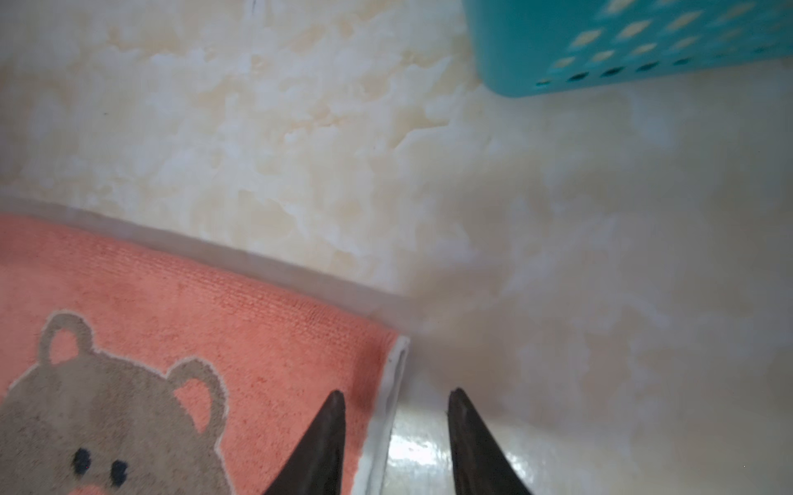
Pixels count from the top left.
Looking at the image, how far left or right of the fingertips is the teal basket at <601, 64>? right by 2.7 in
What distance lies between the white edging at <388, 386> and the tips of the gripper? about 0.5 in
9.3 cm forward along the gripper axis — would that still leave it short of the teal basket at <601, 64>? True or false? false
